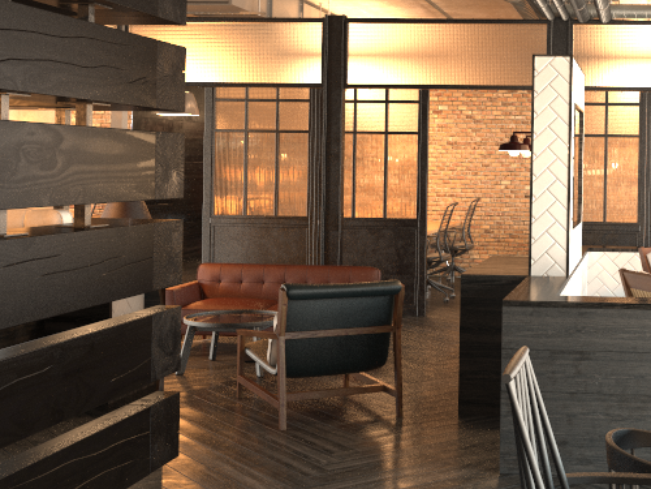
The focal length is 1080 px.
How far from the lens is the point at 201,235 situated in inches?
697

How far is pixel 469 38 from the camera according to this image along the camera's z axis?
364 inches

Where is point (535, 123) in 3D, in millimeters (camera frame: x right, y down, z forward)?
(1207, -698, 6160)

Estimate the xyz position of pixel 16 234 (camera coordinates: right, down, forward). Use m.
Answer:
(-1.02, -0.05, 4.03)

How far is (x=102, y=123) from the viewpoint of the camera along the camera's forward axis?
15.5 m

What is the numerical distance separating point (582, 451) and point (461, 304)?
151 centimetres

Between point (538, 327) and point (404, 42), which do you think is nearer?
point (538, 327)

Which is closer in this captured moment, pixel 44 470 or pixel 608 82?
pixel 44 470

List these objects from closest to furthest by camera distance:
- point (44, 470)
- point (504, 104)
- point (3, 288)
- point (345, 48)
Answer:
point (3, 288)
point (44, 470)
point (345, 48)
point (504, 104)

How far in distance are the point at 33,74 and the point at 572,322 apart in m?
2.56

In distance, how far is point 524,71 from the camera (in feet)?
30.0

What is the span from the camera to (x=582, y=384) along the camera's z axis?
5.03 m

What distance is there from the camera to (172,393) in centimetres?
517

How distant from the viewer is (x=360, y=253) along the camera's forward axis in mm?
10744

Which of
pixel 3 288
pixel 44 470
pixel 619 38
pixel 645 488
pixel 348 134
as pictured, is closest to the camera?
pixel 3 288

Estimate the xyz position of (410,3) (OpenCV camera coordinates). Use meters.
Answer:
(0.86, -2.45, 10.97)

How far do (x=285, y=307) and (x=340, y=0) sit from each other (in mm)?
5591

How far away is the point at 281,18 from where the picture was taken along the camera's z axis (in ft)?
31.8

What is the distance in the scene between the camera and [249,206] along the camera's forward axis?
11.0m

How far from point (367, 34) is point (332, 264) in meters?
2.02

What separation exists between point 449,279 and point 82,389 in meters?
9.73

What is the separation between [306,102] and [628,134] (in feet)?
10.3

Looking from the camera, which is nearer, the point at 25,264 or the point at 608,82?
the point at 25,264
